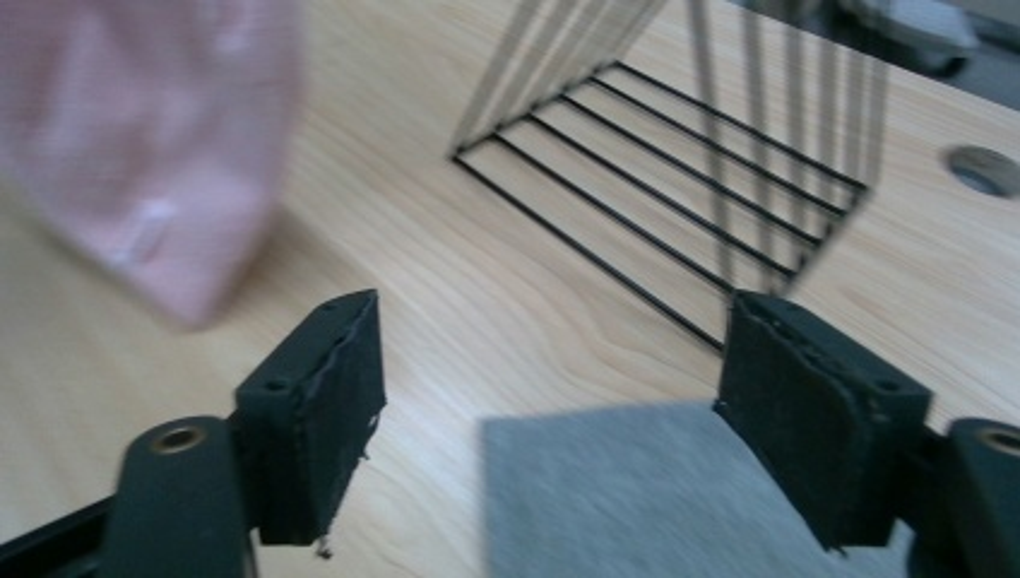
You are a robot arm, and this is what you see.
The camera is 207mm above the work surface.
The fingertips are 113mm off the work surface.
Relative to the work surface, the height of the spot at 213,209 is 39mm.
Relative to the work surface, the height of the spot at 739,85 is 0mm.
